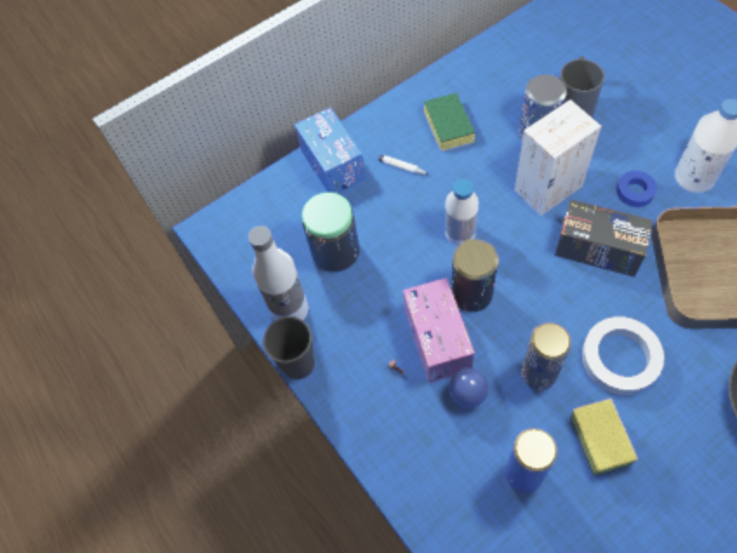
How far away does the ball at (468, 386) sit from the point where this was shot?

1.04 m

whether the surface at (355, 80) is farther from the viewer than the bottle at (461, 213)

Yes

How far does the surface at (98, 466) lie from the point of view of this shot?

1.80 m

does the camera sit more than 1.6 m from the surface at (430, 214)

No

Estimate the true distance between the bottle at (461, 213) and the surface at (272, 176).

0.37 m

